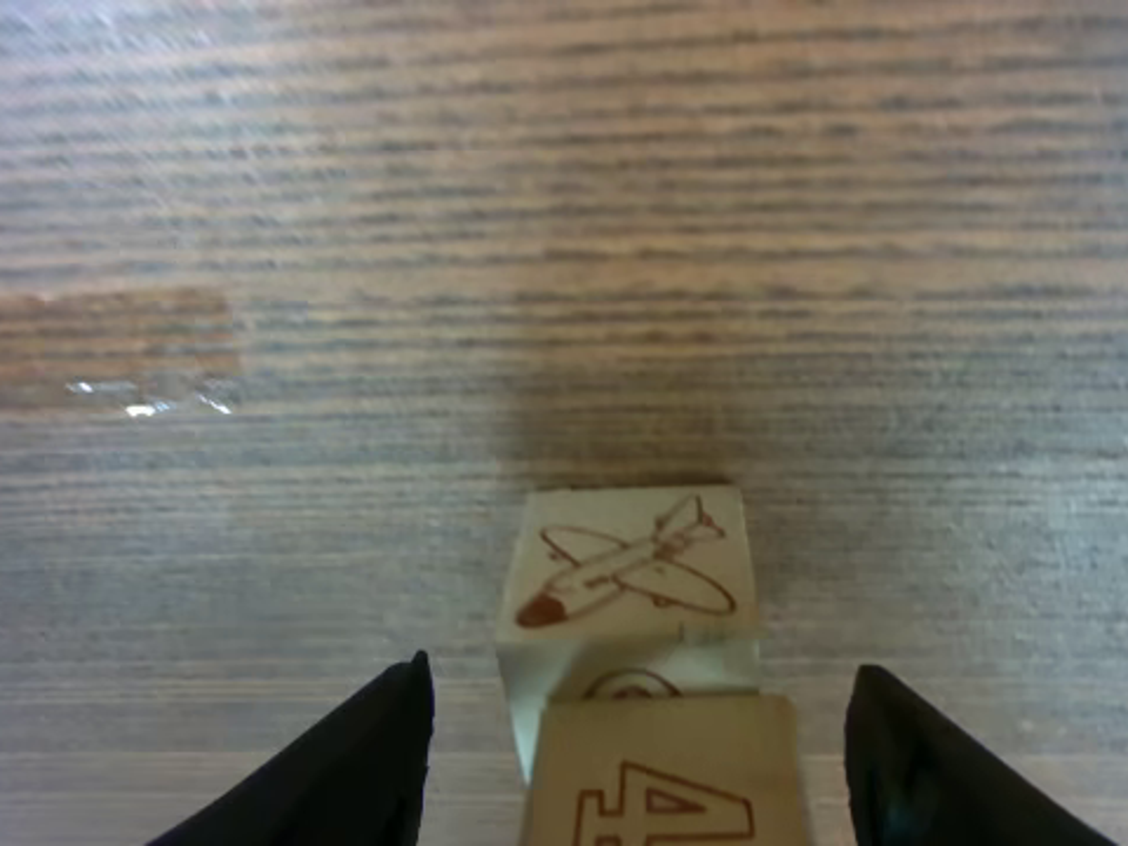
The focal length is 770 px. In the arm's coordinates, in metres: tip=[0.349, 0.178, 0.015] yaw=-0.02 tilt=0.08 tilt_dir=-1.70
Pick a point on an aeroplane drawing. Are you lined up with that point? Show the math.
Aeroplane drawing: pixel (616, 567)
Where the gripper would land: (640, 563)
Gap right in the picture ≈ -0.003 m
Gap up in the picture ≈ 0.016 m
Picture right, in the arm's axes = (cos(yaw), sin(yaw)) = (cos(-0.02), sin(-0.02)) = (1.000, -0.020)
Picture up, in the arm's axes = (-sin(yaw), cos(yaw)) = (0.020, 1.000)
Move = gap right × picture right + gap up × picture up = -0.003 × (1.000, -0.020) + 0.016 × (0.020, 1.000) = (-0.003, 0.016) m
Target = tip + move = (0.349, 0.178) + (-0.003, 0.016) = (0.346, 0.194) m
Distance to move = √((-0.003)² + 0.016²) = 0.016 m
Lined up (within 0.02 m)? 0.016 < 0.02, so yes
